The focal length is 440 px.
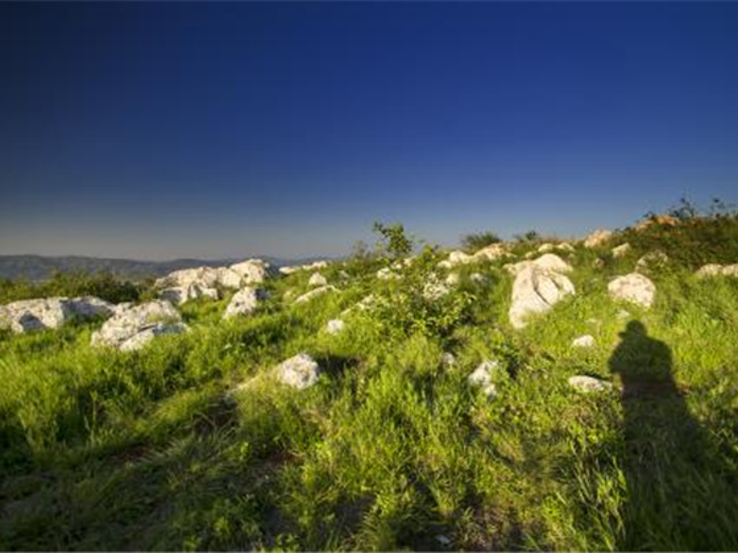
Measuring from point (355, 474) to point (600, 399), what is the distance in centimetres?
304

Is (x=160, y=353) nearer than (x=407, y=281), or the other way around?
(x=160, y=353)

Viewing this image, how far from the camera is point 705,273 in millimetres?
8691

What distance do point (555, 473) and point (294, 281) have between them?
518 inches

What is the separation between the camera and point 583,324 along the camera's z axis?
7178 mm

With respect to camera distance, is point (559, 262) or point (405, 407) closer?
point (405, 407)

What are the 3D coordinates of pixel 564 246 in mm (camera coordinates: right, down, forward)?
(6867, -1029, 14904)

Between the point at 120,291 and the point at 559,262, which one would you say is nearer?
the point at 559,262

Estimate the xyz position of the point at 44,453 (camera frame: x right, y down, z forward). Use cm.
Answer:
(-313, 172, 440)

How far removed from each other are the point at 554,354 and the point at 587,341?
0.59 metres

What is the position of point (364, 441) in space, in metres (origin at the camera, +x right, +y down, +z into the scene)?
(-0.04, 1.63, 4.30)

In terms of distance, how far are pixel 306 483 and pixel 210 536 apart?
2.72 ft

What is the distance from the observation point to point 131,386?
18.9 feet

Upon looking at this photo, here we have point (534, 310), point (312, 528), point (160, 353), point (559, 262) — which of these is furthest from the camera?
point (559, 262)

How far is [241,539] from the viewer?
3386mm

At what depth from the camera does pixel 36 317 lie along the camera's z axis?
33.2 ft

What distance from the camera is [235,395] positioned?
572cm

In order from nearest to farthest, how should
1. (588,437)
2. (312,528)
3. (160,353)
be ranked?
(312,528) → (588,437) → (160,353)

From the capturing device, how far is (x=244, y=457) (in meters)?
4.38

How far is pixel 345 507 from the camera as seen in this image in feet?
12.2

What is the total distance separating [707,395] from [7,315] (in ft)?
43.1

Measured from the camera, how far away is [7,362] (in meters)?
7.00

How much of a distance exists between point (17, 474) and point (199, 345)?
2980 mm
